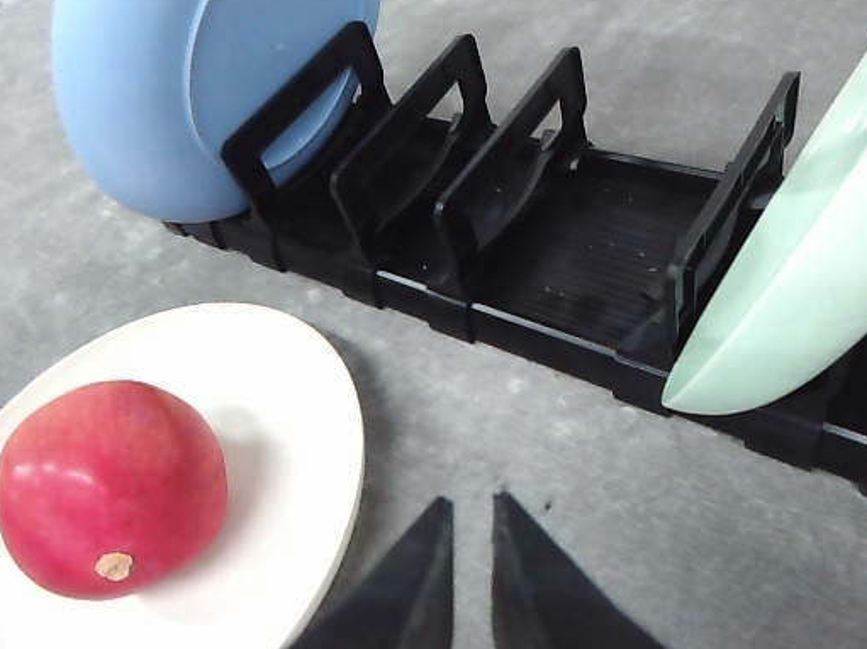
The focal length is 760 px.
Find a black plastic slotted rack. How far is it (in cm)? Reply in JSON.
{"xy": [567, 255], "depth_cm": 34.9}
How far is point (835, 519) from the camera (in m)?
0.253
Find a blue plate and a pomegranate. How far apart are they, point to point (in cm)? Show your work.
Blue plate: at (178, 27), depth ≈ 29.4 cm
Pomegranate: at (111, 475), depth ≈ 25.7 cm
Offset in the image plane ≈ 16.4 cm
Depth offset = 29.4 − 25.7 = 3.7 cm
Straight-line distance = √(offset in the image plane² + depth offset²) = √(16.4² + 3.7²) = 16.8 cm
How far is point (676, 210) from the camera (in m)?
0.347
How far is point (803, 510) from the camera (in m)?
0.258
